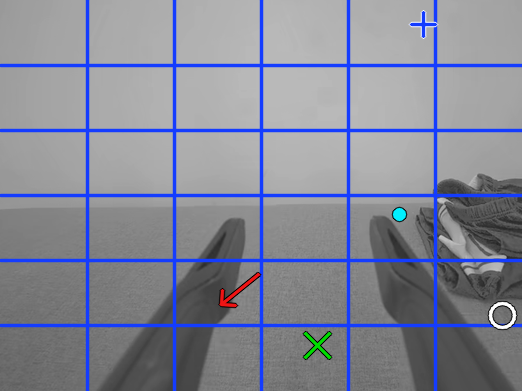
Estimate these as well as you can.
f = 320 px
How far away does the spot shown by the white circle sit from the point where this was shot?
The camera is 241 millimetres from the spot shown by the white circle.

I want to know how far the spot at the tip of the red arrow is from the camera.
87 millimetres, roughly.

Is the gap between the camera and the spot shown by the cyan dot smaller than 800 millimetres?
Yes.

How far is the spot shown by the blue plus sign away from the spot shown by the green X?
About 535 millimetres.

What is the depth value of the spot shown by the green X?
246 millimetres.

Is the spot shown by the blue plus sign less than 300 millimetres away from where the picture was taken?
No.

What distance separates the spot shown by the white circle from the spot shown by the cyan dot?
That's roughly 208 millimetres.

